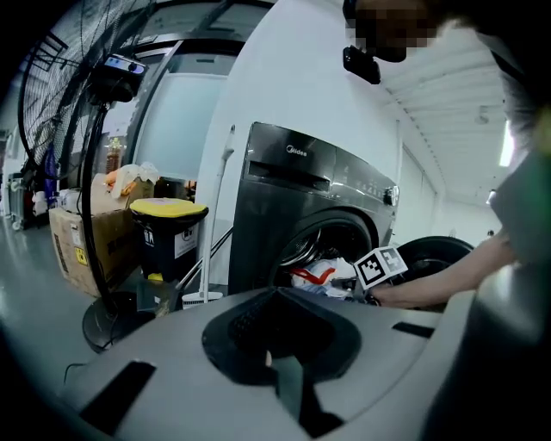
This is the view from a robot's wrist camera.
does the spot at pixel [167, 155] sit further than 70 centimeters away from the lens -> yes
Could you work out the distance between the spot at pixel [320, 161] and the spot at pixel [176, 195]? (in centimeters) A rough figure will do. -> 155 centimeters
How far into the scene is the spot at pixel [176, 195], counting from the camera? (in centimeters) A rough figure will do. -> 124 centimeters
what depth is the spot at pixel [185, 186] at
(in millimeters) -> 1206 millimeters
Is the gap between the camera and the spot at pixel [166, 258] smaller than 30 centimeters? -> no
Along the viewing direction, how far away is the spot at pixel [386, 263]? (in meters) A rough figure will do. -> 0.20 meters
